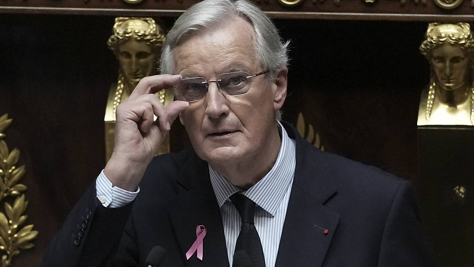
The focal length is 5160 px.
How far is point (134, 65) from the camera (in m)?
8.195
